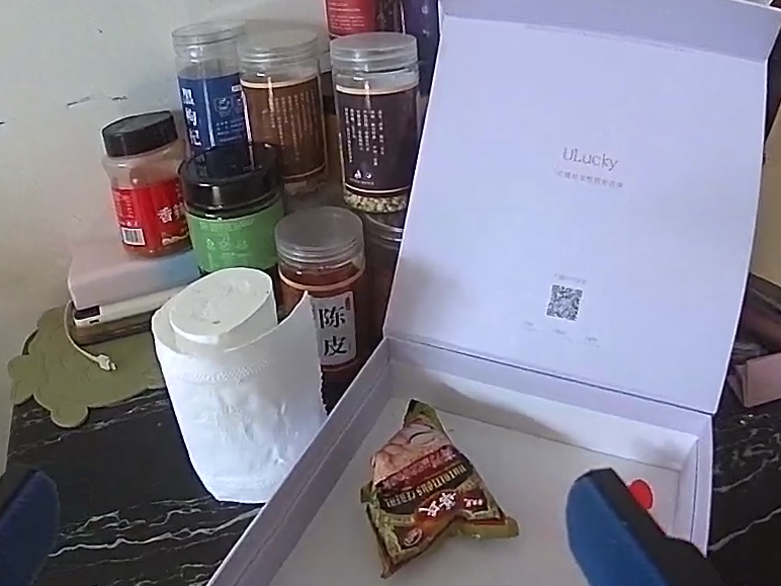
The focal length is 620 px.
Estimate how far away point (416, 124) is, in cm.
40.7
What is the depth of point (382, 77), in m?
0.385
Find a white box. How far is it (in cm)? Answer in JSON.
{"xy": [589, 155], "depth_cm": 35.1}
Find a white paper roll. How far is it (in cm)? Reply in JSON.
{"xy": [246, 406], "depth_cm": 32.6}
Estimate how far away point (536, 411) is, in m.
0.379
